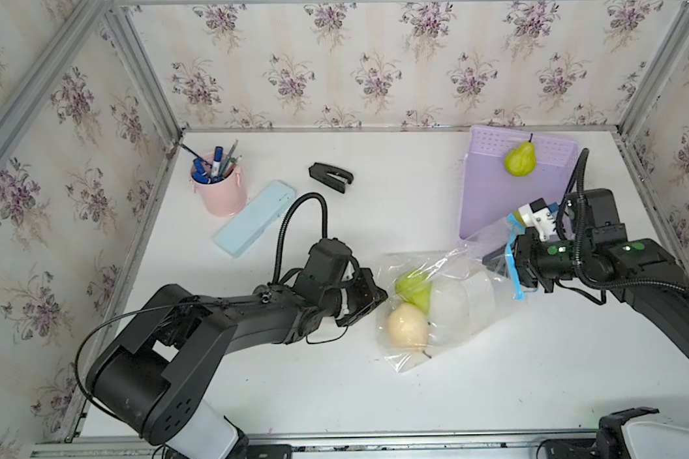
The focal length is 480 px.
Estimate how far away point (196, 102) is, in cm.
119.3
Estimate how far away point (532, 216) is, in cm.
79.5
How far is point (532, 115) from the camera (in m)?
1.255
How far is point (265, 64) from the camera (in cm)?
111.9
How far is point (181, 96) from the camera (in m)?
1.175
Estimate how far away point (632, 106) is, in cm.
121.6
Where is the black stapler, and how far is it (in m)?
(321, 173), 1.117 m
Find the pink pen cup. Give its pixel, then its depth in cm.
(228, 196), 102.8 cm
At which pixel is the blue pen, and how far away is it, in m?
(218, 151), 1.017 m
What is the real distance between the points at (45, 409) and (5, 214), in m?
0.337
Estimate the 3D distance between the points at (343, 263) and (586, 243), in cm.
35.8
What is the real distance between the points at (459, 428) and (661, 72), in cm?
89.7
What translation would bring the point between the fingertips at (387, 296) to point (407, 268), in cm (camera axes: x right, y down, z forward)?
3.7, -5.4, -0.3
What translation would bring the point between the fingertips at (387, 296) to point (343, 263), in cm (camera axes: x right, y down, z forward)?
-6.9, -9.2, -15.8
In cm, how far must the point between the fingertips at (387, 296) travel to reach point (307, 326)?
24.6
